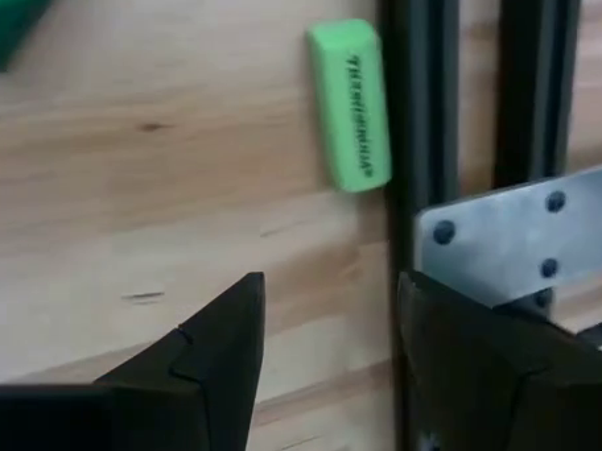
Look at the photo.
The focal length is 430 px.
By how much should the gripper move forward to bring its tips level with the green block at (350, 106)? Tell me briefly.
Roughly 5.9 centimeters.
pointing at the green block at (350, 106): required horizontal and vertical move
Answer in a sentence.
0.7 centimeters to the right and 4.1 centimeters up should do it.
